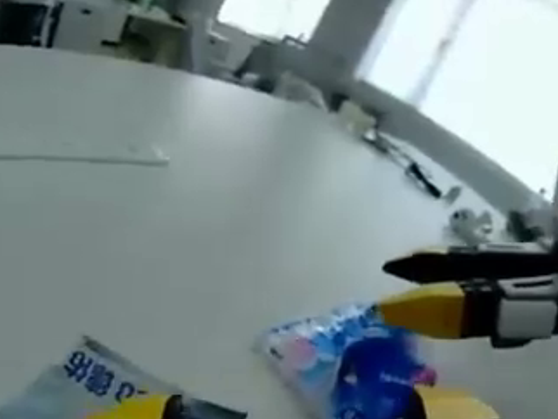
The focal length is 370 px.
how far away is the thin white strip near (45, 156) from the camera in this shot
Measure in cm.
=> 33.3 centimeters
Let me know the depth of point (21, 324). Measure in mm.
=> 174 millimeters
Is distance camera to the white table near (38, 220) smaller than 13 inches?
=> yes
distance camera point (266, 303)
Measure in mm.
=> 294 millimeters
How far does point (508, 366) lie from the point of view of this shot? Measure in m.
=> 0.367 meters
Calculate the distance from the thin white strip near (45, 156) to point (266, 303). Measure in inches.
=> 10.9 inches
